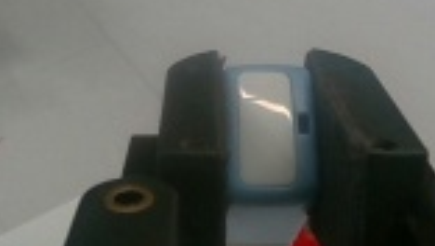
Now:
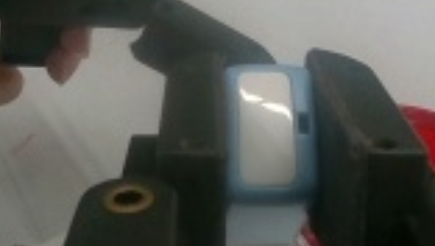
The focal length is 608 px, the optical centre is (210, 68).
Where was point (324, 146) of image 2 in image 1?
on the gripper
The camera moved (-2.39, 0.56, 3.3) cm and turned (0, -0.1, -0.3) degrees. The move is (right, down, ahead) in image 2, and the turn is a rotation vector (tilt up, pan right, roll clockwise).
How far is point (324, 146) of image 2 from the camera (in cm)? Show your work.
Match in image 1: it moves with the camera, so can't triangulate
Depth ≈ 8.5 cm
